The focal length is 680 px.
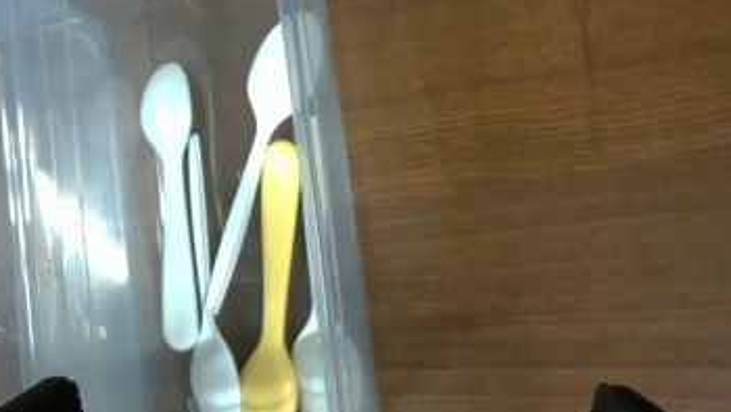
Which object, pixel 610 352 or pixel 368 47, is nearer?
pixel 610 352

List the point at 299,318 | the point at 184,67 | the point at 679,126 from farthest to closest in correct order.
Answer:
1. the point at 184,67
2. the point at 299,318
3. the point at 679,126

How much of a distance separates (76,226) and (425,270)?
17.3cm

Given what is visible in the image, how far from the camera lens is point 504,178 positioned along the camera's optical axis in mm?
341

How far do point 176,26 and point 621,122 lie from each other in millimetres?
247

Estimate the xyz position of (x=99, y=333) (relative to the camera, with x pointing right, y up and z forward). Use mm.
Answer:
(-131, -62, 331)

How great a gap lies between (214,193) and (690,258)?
241 millimetres

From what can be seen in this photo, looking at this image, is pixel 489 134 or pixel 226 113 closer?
pixel 489 134

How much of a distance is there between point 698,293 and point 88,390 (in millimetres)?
285

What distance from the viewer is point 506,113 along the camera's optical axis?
0.342 meters

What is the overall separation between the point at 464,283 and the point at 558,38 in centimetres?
13.0

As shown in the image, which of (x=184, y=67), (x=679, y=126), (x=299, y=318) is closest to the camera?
(x=679, y=126)

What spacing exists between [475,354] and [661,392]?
8.5 cm

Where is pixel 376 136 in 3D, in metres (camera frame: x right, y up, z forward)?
(0.006, 0.037, 0.356)

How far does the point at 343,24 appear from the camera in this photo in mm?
363

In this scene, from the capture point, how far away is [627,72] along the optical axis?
0.330m

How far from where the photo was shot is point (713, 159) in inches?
12.61

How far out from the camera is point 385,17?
1.173 ft

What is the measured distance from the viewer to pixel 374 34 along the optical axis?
35.9 cm

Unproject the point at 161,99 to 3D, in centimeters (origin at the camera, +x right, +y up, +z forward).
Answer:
(-11.5, 6.0, 37.4)

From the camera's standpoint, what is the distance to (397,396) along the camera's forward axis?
347mm

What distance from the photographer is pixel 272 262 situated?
35.9cm

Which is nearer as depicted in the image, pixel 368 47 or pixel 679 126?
pixel 679 126
